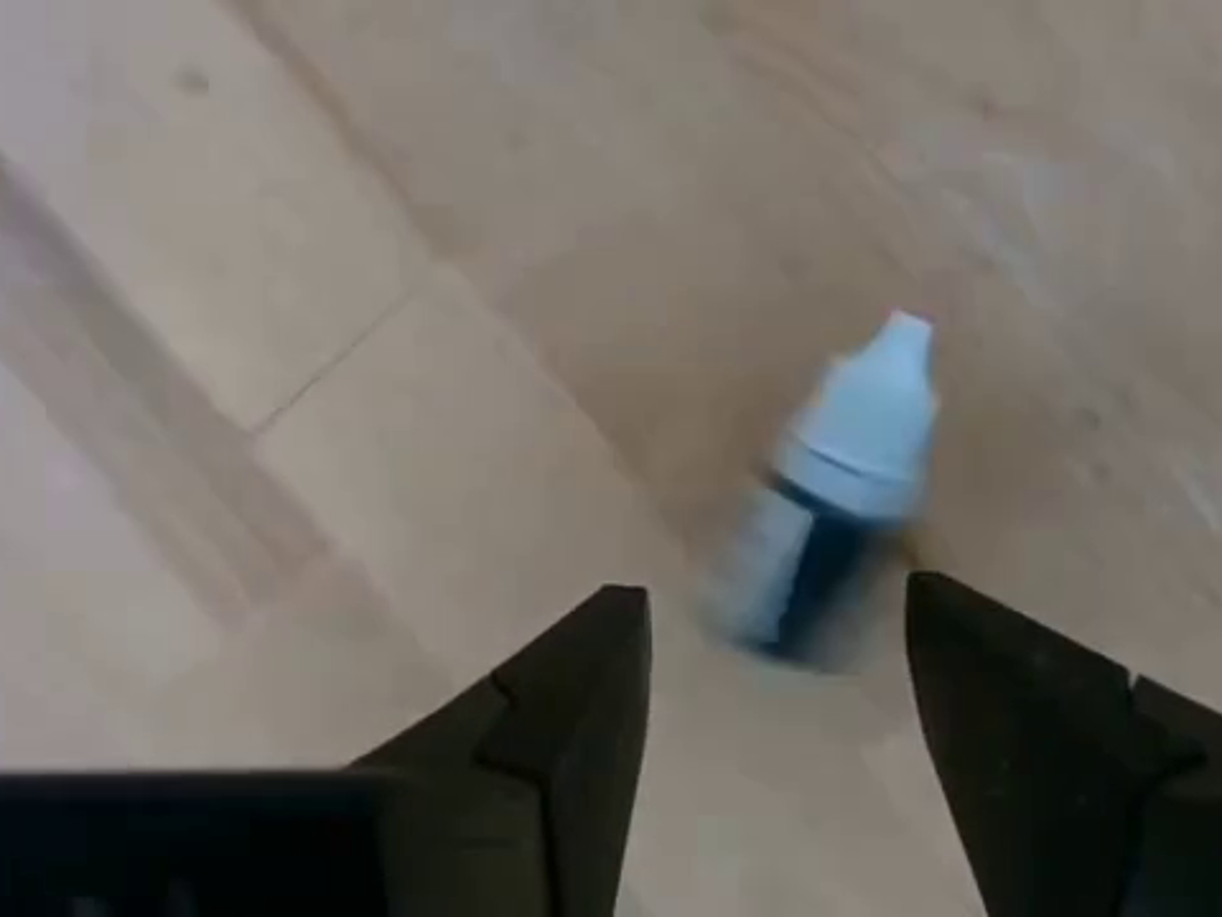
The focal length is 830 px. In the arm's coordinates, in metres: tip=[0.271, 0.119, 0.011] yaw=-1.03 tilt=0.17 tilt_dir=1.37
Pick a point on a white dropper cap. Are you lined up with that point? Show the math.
White dropper cap: at (854, 457)
Going straight down, the gripper lands at: (782, 581)
Error right in the picture ≈ 0.009 m
Error up in the picture ≈ 0.019 m
Picture right, in the arm's axes = (cos(yaw), sin(yaw)) = (cos(-1.03), sin(-1.03)) = (0.515, -0.857)
Picture up, in the arm's axes = (-sin(yaw), cos(yaw)) = (0.857, 0.515)
Move = error right × picture right + error up × picture up = 0.009 × (0.515, -0.857) + 0.019 × (0.857, 0.515) = (0.021, 0.002) m
New position = tip + move = (0.271, 0.119) + (0.021, 0.002) = (0.292, 0.121) m
Length of the move = √(0.021² + 0.002²) = 0.021 m
Lined up (within 0.02 m)? 0.021 ≥ 0.02, so no
